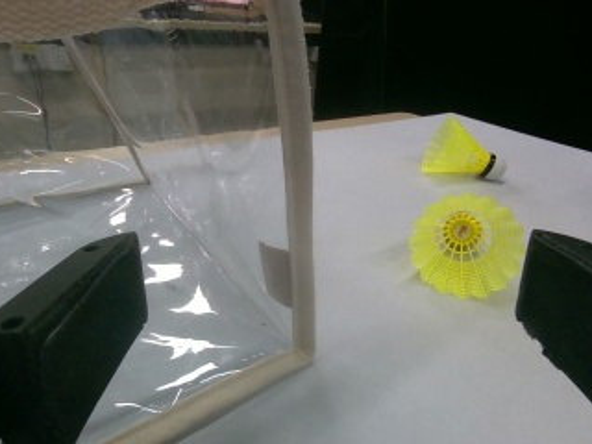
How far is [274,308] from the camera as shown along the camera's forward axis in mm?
231

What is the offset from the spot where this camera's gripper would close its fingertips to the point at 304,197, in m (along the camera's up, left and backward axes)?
(0.017, 0.005, -0.044)

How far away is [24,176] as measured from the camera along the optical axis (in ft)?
1.177

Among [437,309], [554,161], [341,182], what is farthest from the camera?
[554,161]

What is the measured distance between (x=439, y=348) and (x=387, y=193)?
0.656ft

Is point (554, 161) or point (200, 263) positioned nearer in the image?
point (200, 263)

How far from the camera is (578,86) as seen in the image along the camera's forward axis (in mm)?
850

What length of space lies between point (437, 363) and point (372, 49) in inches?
48.41

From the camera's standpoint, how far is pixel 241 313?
222 mm

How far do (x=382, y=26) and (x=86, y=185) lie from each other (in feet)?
3.662

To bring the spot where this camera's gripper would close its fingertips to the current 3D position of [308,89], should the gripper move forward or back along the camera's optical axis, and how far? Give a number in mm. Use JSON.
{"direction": "forward", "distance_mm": 24}

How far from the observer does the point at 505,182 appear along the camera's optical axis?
0.435 meters

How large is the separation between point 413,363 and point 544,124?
0.933 meters

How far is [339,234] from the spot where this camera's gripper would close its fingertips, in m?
0.201

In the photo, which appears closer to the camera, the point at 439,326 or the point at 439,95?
the point at 439,326

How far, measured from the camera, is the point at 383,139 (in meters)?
0.543

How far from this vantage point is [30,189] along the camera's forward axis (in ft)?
1.108

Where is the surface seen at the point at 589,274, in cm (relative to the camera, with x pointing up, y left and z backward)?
(-1.0, -5.4, -7.4)

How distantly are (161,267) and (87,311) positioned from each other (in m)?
0.195

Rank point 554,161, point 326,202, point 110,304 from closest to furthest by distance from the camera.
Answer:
point 110,304, point 326,202, point 554,161

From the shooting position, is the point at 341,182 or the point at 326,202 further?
the point at 341,182

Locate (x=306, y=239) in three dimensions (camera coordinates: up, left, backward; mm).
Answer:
(-7, -4, -168)

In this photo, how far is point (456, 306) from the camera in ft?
0.805

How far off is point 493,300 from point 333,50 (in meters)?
1.271

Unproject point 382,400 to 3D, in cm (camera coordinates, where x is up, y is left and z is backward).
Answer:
(-8.1, -3.9, -18.2)

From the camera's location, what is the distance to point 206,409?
160 millimetres

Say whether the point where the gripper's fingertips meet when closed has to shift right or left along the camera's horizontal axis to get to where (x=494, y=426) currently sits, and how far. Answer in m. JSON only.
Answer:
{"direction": "right", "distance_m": 0.078}
